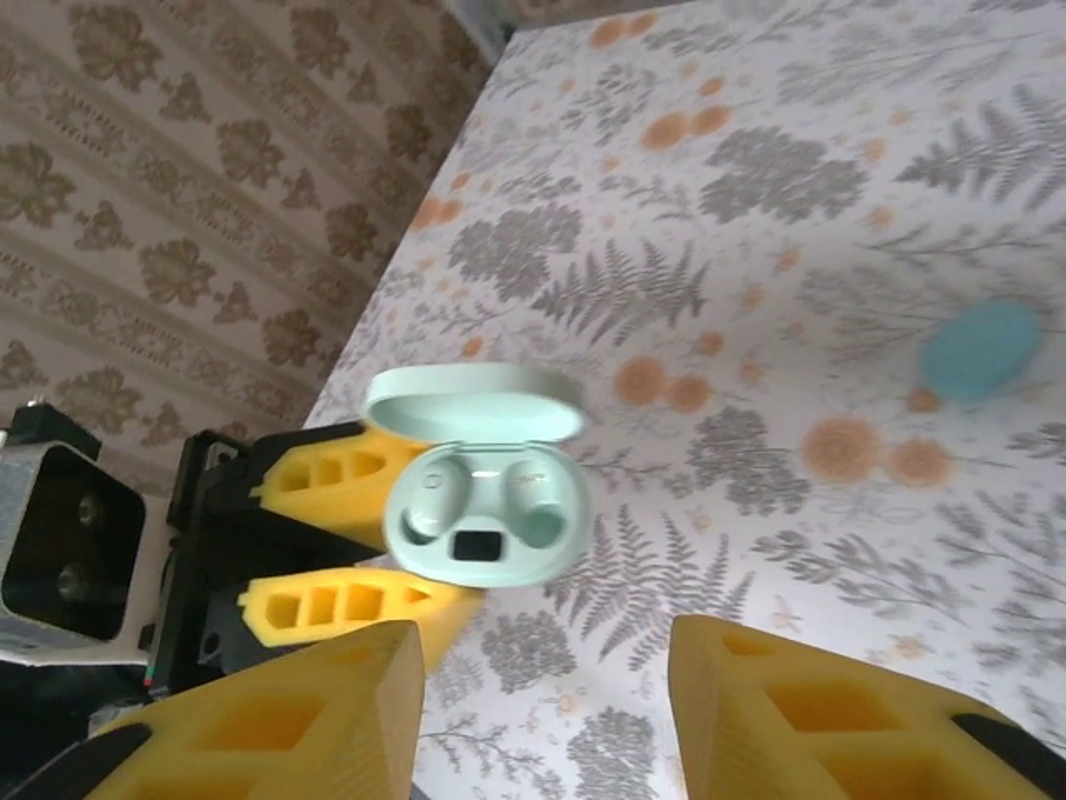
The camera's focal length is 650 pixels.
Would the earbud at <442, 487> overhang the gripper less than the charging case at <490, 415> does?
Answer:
Yes
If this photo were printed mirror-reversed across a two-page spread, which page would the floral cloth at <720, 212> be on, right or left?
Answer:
Left
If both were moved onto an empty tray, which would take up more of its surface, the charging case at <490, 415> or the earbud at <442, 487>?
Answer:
The charging case
